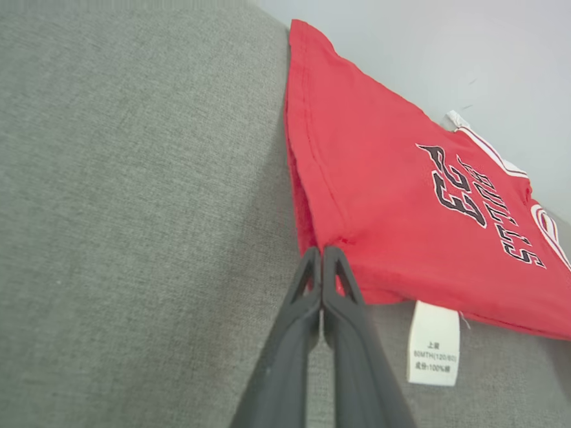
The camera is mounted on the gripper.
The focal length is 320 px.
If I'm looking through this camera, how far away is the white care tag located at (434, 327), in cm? Estimated at 13.2 centimetres.
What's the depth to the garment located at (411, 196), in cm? The garment located at (411, 196) sits about 22.1 centimetres away.
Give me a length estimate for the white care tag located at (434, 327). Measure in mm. Somewhere around 31 millimetres.
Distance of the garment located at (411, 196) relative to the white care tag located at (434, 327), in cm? It comes to 11.0 centimetres.
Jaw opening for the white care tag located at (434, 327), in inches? That'd be about 0.9 inches.
